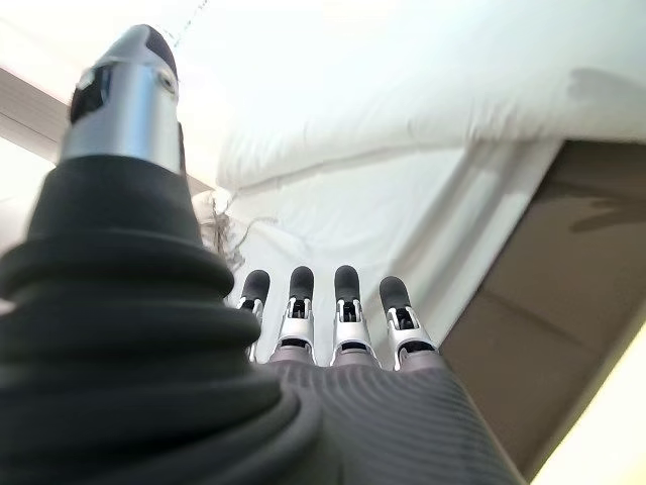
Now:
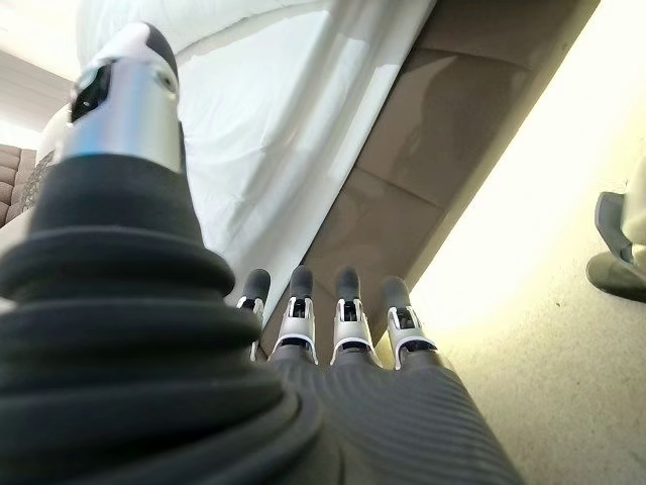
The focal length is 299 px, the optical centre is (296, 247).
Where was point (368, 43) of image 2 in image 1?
[500, 175]
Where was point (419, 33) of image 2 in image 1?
[551, 167]
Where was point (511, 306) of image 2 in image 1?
out of view
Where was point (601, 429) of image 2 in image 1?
out of view
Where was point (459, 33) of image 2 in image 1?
[599, 170]
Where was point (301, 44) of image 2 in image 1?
[434, 175]
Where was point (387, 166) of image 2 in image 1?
[522, 289]
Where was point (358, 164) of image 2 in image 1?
[485, 283]
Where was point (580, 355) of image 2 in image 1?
out of view
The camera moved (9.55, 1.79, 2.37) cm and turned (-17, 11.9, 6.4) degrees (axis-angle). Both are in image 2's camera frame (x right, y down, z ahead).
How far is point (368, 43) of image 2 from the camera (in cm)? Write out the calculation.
Same point in image 1: (500, 175)
Lens distortion: small
Without the rotation = (500, 175) rotated by (17, -11.9, -6.4) degrees = (425, 65)
Disparity in x = 425 - 368 = 57 px
Pixels from centre = 425 - 296 = 129 px
Depth = (focal length * move right - pixels from centre * move ahead) / disparity = (299 * 9.55 - 129 * 2.37) / 57 = (2855.45 - 305.73) / 57 = 2549.72 / 57 = 44.7 cm
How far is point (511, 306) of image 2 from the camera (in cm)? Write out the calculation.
Same point in image 1: out of view, so can't triangulate
Depth ~ 52.8 cm
